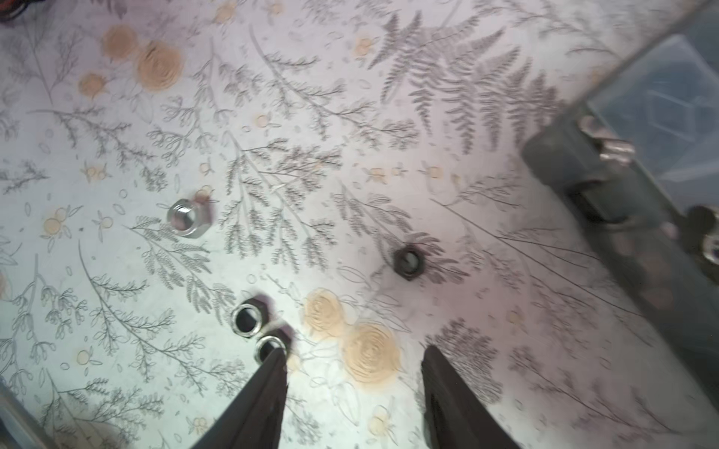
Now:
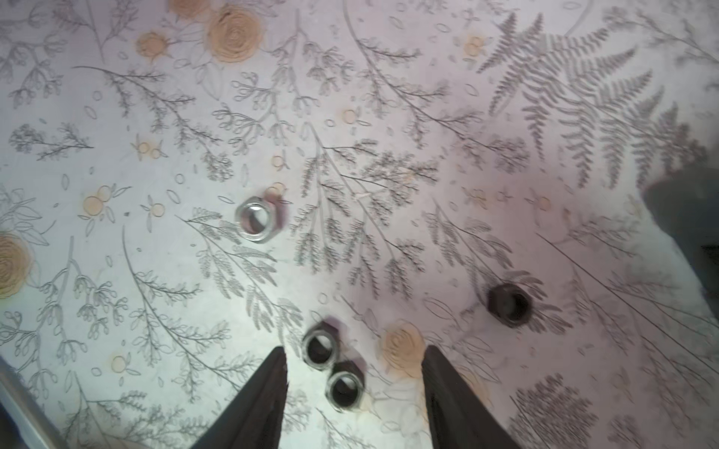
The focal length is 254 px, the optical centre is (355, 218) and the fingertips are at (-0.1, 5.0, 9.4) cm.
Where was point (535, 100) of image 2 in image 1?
[420, 85]
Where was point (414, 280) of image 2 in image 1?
[328, 252]
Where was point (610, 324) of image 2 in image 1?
[502, 269]
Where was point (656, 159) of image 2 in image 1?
[530, 121]
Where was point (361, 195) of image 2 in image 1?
[277, 186]
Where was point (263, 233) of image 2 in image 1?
[191, 228]
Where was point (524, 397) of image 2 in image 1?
[432, 341]
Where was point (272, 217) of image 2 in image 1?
[198, 214]
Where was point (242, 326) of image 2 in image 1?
[184, 311]
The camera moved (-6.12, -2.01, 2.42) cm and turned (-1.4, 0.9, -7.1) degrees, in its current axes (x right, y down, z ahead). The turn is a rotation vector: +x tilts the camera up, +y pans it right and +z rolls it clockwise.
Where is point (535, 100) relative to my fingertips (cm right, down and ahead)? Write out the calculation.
Same point in image 1: (420, 85)
Lens distortion: small
With the camera's turn undone = (420, 85) rotated by (1.4, -0.9, 7.1) degrees = (433, 87)
Disparity in x = 433 - 535 = -102 px
Pixels from centre = 433 - 355 = 78 px
Depth = (focal length * move right - pixels from centre * move ahead) / disparity = (254 * (-6.12) - 78 * 2.42) / (-102) = (-1554.48 - 188.76) / (-102) = -1743.24 / (-102) = 17.1 cm
Right of the camera ≈ 12.2 cm
Down from the camera ≈ -7.5 cm
From the fingertips = (right, down, depth) - fingertips = (12.2, -7.5, 17.1) - (-0.1, 5.0, 9.4) = (12.3, -12.5, 7.7) cm
Is that point where the fingertips would close? no
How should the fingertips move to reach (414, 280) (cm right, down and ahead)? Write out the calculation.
Same point in image 1: (328, 252)
Lens distortion: small
With the camera's turn undone = (328, 252) rotated by (1.4, -0.9, 7.1) degrees = (320, 242)
Disparity in x = 320 - 414 = -94 px
Pixels from centre = 320 - 355 = -35 px
Depth = (focal length * move right - pixels from centre * move ahead) / disparity = (254 * (-6.12) - (-35) * 2.42) / (-94) = (-1554.48 - (-84.7)) / (-94) = -1469.78 / (-94) = 15.6 cm
Right of the camera ≈ 3.6 cm
Down from the camera ≈ 3.5 cm
From the fingertips = (right, down, depth) - fingertips = (3.6, 3.5, 15.6) - (-0.1, 5.0, 9.4) = (3.7, -1.5, 6.2) cm
Is that point where the fingertips would close? no
